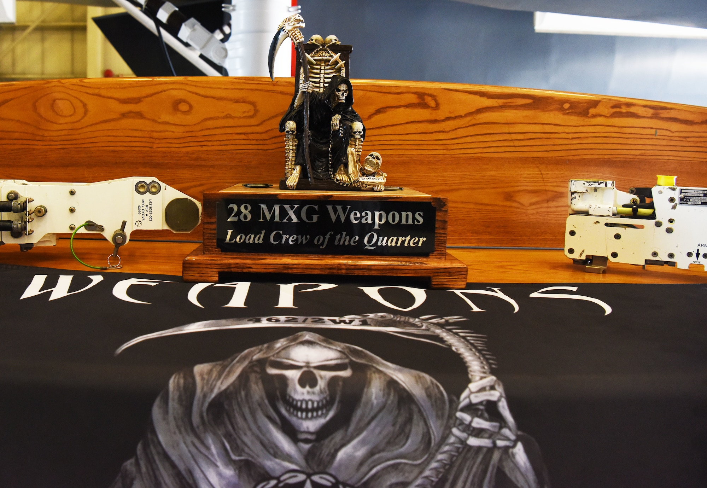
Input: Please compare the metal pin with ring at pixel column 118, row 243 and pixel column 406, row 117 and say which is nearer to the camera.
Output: the metal pin with ring at pixel column 118, row 243
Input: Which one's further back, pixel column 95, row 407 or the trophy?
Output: the trophy
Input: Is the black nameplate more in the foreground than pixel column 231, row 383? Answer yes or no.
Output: no
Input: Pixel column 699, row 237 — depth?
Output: about 28 in
